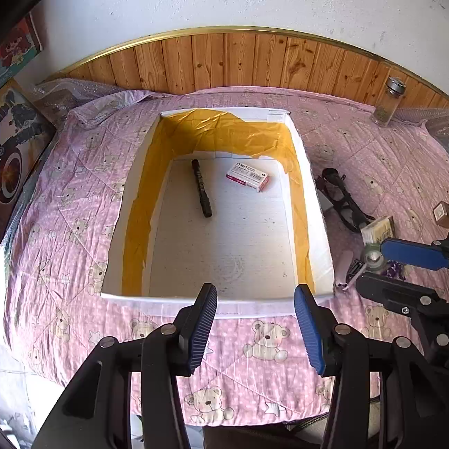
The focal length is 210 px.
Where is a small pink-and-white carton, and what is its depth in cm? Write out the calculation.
Pixel: (247, 177)
Endpoints: (230, 169), (266, 184)
Apparent span = √((266 - 230)² + (184 - 169)²) = 39 px
True span ≈ 7.2 cm
Distance = focal length · true span / apparent span = 210 · 7.2 / 39 = 38.8 cm
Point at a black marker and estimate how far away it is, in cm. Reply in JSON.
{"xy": [201, 188], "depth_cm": 35.9}
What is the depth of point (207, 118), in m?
0.324
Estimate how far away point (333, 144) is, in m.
0.473
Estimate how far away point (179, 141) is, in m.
0.362
